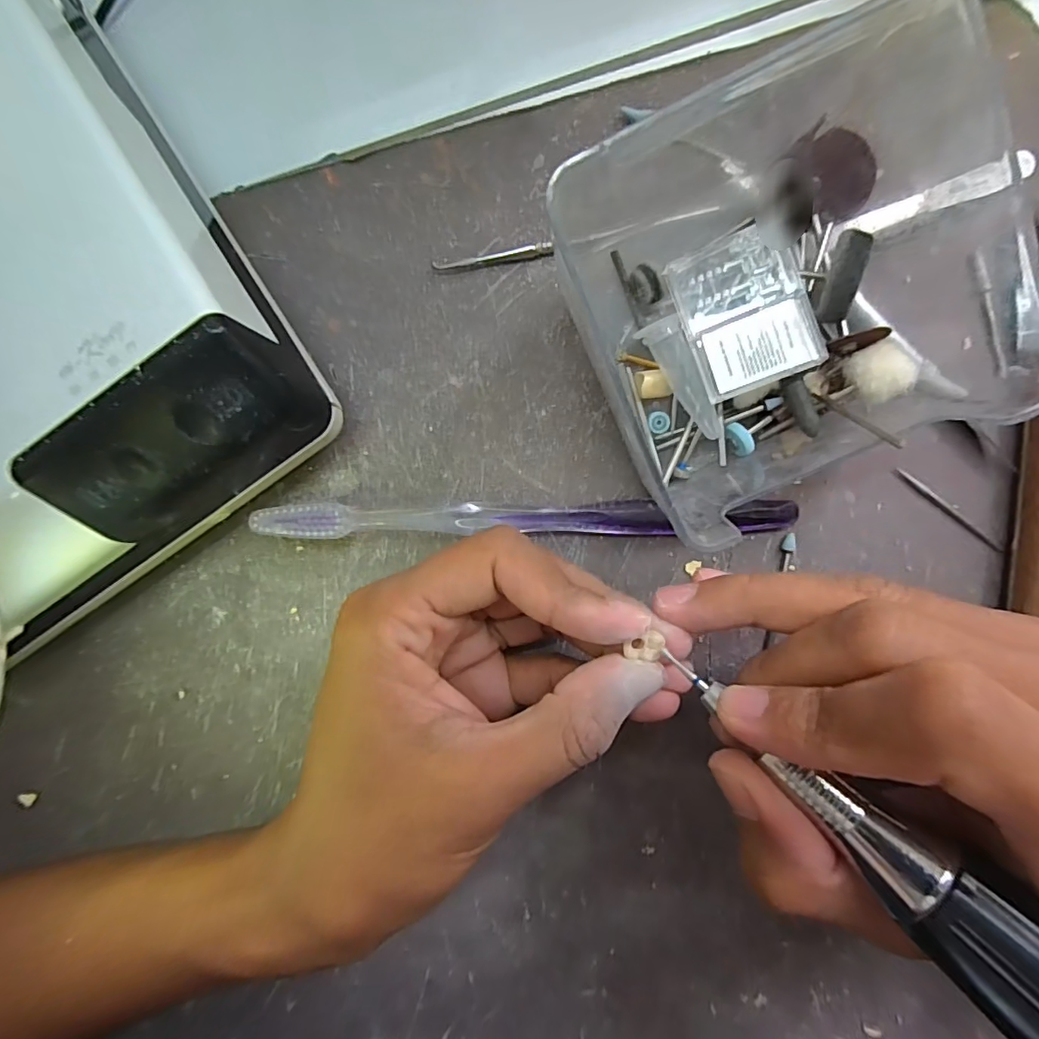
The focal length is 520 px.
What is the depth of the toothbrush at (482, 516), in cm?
18.4
